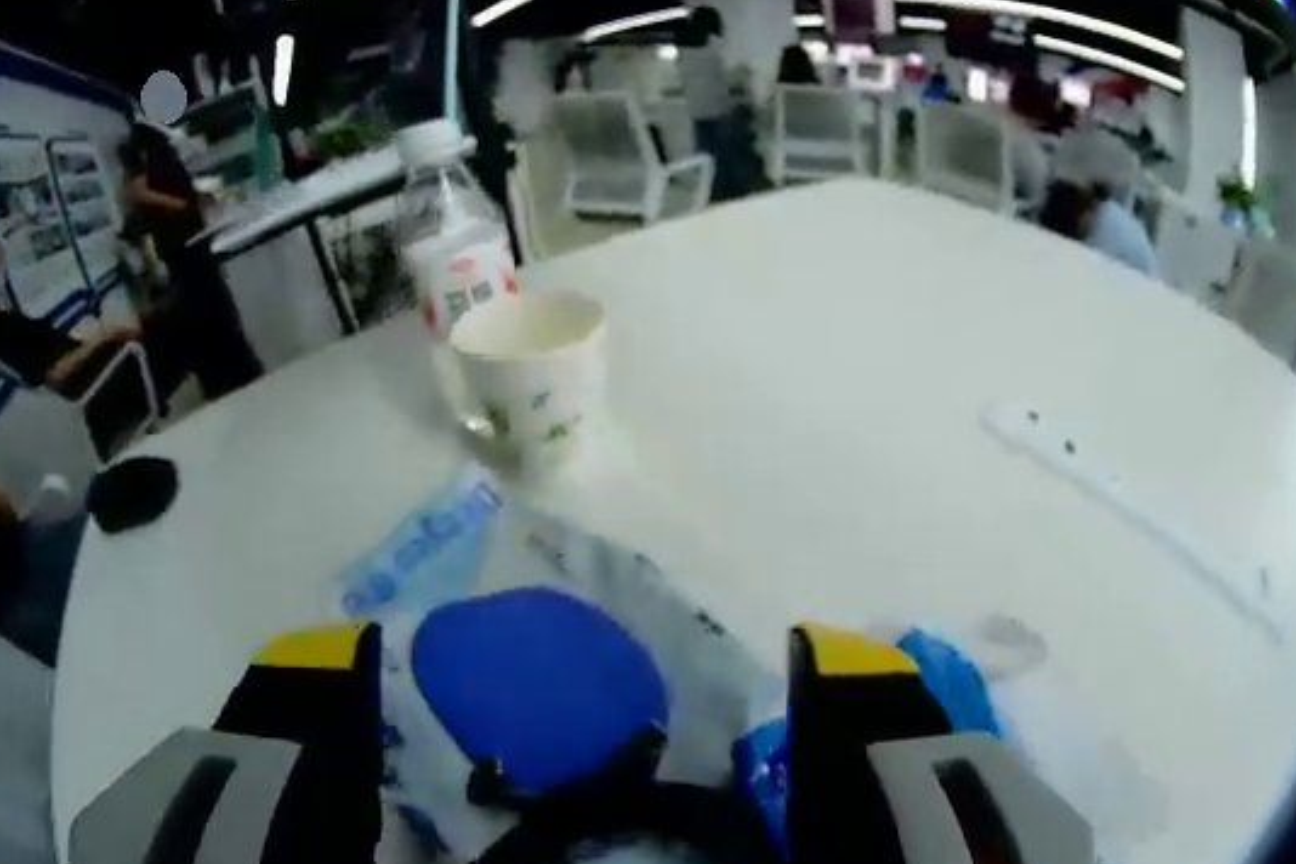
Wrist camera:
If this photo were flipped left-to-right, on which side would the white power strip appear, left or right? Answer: left
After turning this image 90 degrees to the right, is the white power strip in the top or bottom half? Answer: bottom
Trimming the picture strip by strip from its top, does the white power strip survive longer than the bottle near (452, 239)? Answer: yes
